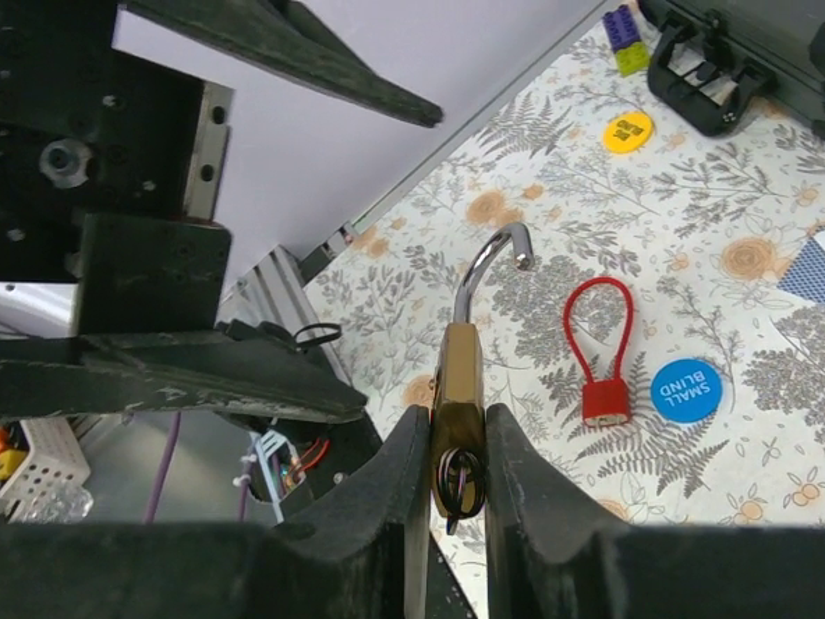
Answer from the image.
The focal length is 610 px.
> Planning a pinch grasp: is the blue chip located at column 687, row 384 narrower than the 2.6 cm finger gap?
No
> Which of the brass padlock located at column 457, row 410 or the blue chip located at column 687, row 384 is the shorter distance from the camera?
The brass padlock
